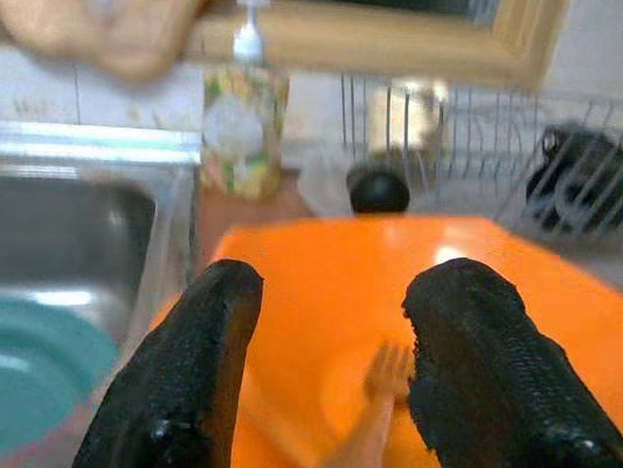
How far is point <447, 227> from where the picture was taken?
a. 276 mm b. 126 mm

a

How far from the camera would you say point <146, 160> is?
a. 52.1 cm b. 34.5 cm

a

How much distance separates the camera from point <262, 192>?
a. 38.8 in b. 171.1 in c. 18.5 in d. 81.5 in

c

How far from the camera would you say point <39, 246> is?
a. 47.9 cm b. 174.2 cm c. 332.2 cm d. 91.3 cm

a

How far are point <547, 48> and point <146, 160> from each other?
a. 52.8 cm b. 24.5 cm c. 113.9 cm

a

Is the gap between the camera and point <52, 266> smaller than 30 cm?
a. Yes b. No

b

